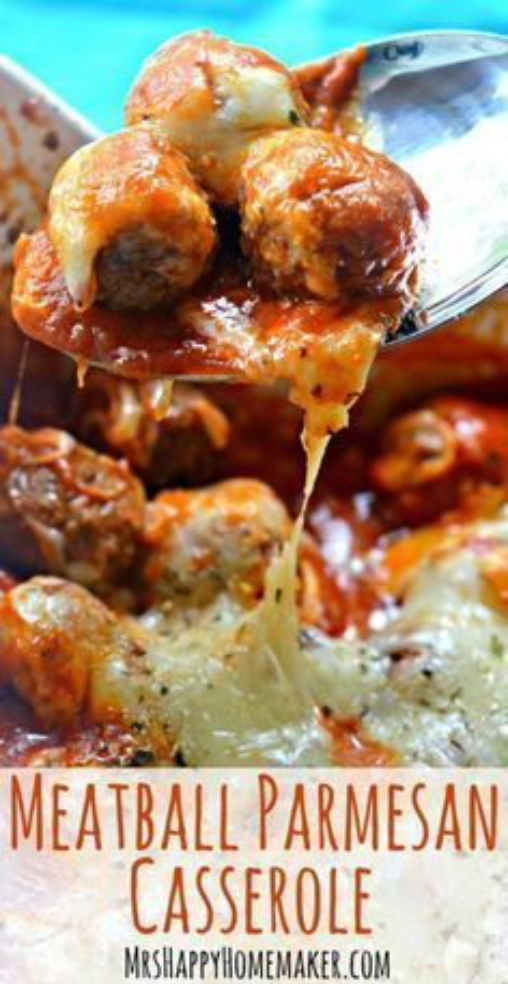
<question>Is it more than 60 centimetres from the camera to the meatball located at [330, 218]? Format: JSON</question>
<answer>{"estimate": false}</answer>
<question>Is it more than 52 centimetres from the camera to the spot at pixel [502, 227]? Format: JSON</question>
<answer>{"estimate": false}</answer>
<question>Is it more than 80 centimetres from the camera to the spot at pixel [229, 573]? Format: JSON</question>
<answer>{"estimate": false}</answer>
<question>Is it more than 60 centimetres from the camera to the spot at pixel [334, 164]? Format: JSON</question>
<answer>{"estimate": false}</answer>
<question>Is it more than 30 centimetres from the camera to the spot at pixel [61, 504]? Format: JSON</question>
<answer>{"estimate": true}</answer>
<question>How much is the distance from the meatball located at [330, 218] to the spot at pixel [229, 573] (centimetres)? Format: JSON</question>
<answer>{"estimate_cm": 10.1}</answer>
